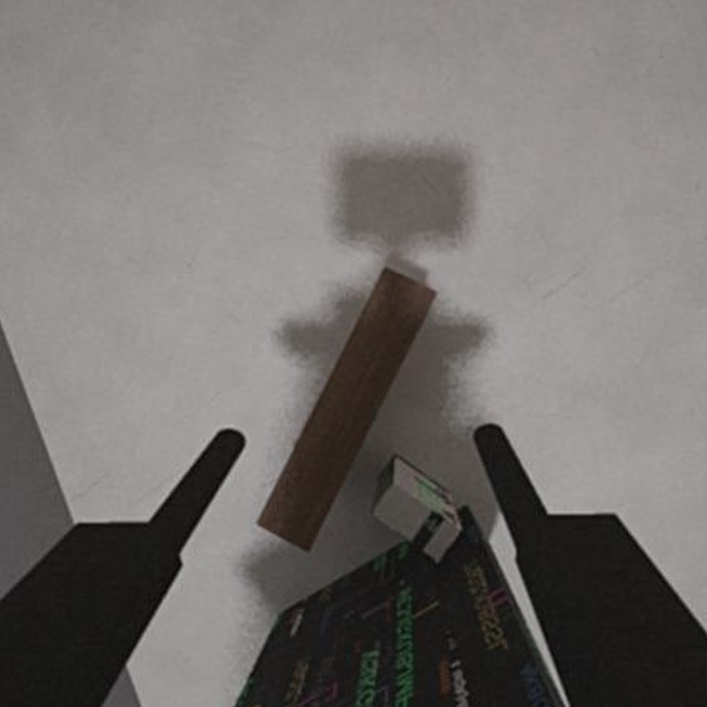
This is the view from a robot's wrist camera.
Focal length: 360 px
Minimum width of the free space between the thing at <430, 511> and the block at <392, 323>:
2.1cm
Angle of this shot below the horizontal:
82 degrees
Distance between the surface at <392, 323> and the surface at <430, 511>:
10.4cm
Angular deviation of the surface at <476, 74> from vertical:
90 degrees
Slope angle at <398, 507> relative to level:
0 degrees
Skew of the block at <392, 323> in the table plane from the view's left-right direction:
63 degrees
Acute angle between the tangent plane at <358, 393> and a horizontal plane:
0 degrees
